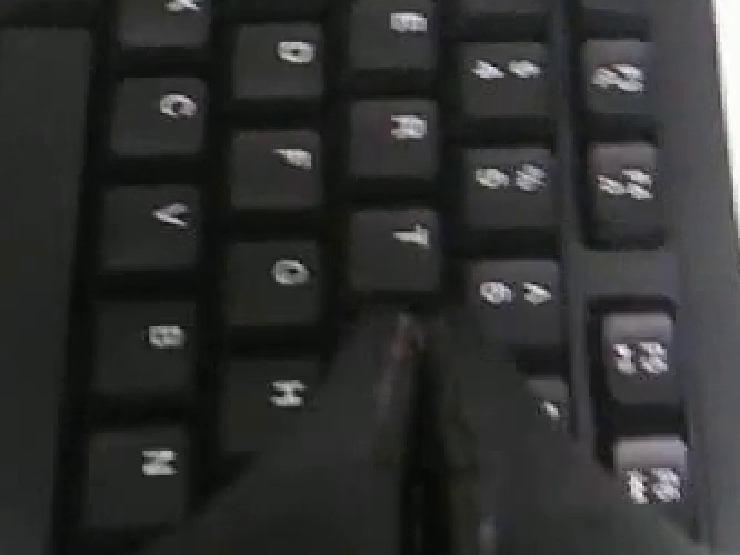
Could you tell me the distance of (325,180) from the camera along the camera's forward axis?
0.176m

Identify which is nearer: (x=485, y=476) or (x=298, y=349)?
(x=485, y=476)

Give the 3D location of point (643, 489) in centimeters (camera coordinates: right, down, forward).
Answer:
(4.1, 3.1, 16.7)

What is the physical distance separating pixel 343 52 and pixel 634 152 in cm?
5.1

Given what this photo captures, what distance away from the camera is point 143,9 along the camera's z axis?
0.179 metres

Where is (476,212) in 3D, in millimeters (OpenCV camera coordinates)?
(17, -10, 174)

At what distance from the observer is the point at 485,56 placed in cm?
17.8

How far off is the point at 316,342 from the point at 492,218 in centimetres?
3.4

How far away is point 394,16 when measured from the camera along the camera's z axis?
180mm

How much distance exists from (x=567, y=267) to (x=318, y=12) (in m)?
0.060

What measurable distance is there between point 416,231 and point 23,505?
0.070 metres

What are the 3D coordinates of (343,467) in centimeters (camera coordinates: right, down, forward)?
(-0.2, 1.4, 8.4)

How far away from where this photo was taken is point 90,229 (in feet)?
0.570

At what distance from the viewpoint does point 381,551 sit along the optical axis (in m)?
0.071

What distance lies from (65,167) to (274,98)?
35mm

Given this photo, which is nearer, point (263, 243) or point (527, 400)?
point (527, 400)

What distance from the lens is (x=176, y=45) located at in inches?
6.99

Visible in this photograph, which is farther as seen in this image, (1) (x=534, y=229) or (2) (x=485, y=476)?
(1) (x=534, y=229)

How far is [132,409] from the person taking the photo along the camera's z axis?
16.9 cm

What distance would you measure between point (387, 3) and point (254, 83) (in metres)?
0.026

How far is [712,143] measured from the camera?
17.9 centimetres
